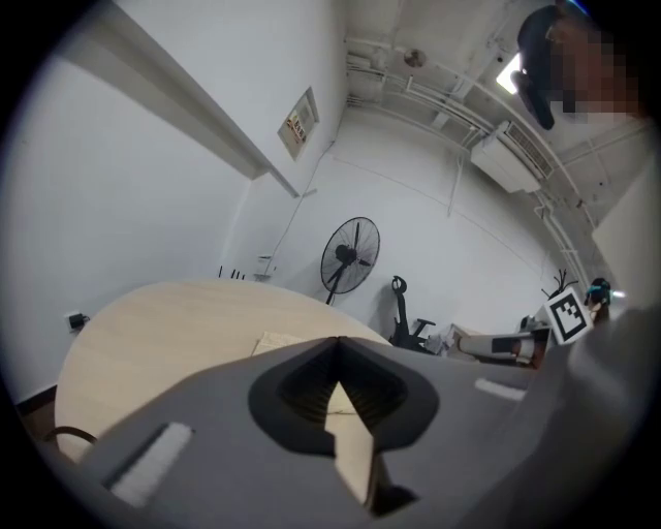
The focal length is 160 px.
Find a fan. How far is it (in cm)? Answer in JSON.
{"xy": [349, 256], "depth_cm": 143.9}
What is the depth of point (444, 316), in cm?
175.9
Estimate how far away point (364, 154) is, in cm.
173.7
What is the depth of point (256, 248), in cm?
142.4
